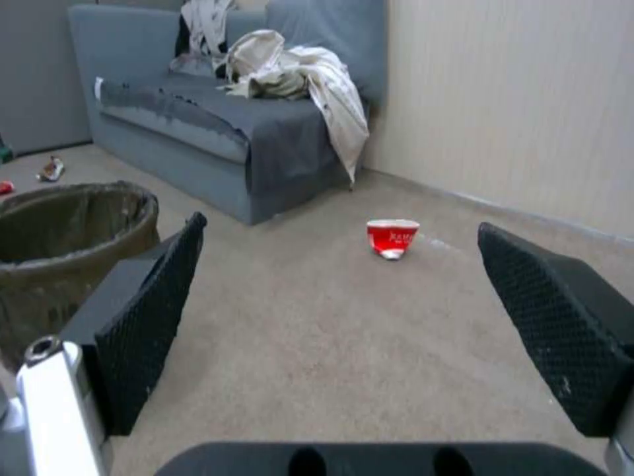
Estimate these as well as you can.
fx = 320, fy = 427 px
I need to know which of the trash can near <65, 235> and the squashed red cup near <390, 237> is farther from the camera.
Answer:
The squashed red cup is the more distant one.
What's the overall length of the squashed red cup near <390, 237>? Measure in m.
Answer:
close to 0.133 metres
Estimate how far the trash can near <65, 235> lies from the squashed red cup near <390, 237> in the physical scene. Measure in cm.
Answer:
It comes to 78.6 centimetres.
